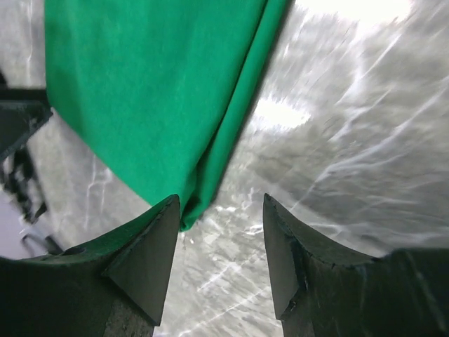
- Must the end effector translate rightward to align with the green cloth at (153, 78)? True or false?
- false
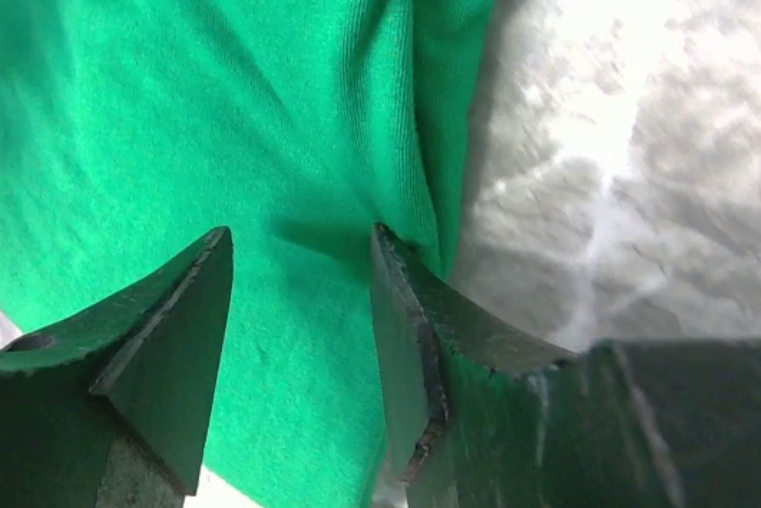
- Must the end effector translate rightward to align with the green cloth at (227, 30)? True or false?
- false
